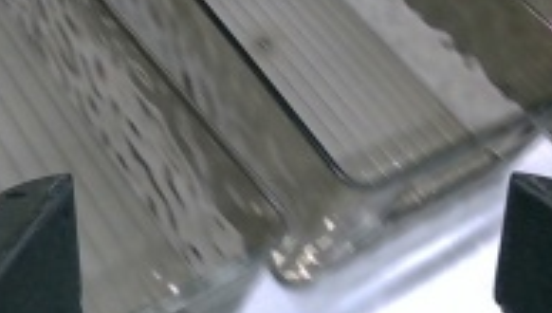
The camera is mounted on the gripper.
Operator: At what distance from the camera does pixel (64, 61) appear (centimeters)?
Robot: 27.2 centimeters
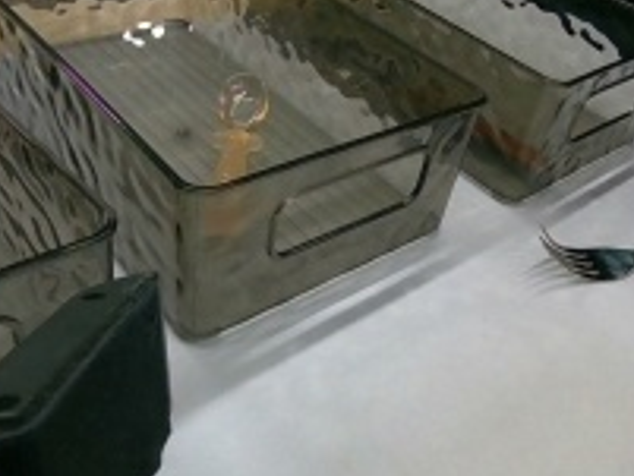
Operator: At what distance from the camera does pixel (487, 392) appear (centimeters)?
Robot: 27.1 centimeters
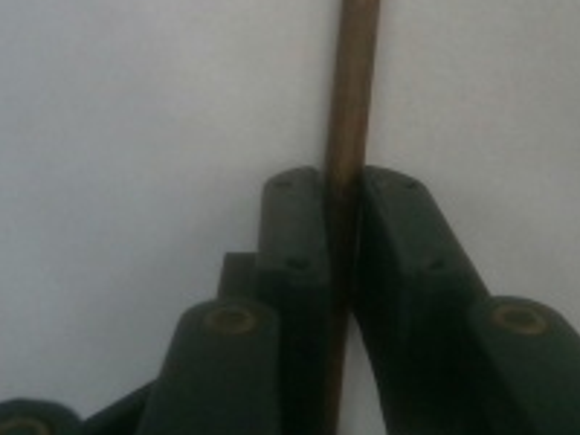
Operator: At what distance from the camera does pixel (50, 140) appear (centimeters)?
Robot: 10.8 centimeters
